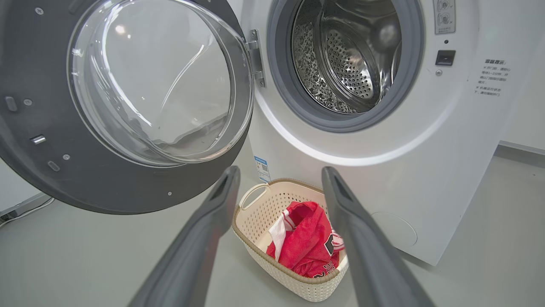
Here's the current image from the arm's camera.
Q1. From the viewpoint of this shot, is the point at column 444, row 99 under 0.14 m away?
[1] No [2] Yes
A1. 1

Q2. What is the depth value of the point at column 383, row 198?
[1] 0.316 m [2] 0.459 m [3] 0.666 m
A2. 2

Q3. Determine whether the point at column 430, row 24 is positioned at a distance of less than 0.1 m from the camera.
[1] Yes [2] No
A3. 2

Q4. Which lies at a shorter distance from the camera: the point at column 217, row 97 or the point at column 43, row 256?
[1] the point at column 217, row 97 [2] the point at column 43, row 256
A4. 1

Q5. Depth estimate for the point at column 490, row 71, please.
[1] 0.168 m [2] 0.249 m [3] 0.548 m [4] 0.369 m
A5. 2

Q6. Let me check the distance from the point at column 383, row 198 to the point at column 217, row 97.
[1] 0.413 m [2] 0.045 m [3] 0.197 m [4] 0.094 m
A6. 1

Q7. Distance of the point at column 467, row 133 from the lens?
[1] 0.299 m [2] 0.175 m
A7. 1

